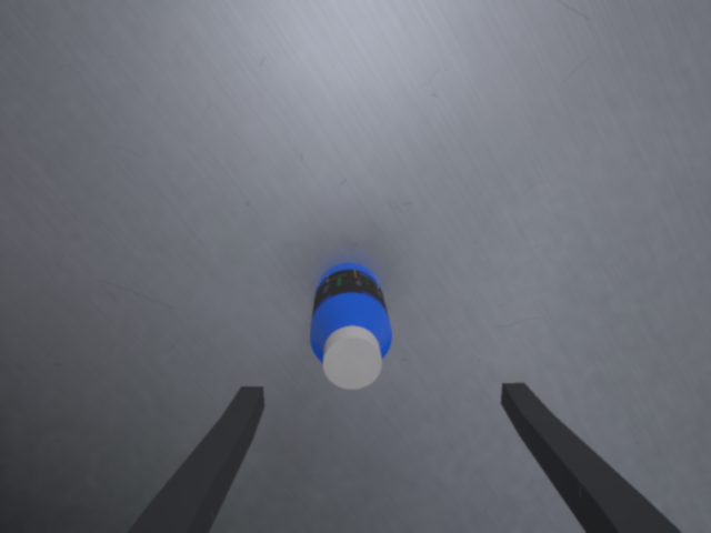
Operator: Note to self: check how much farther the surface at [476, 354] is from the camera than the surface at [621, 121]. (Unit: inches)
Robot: 1.9
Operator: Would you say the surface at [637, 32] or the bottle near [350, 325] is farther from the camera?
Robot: surface at [637, 32]
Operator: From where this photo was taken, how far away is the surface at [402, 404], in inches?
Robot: 13.6
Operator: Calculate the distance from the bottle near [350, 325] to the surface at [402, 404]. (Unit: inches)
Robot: 5.6
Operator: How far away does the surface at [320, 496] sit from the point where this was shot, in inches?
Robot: 14.6
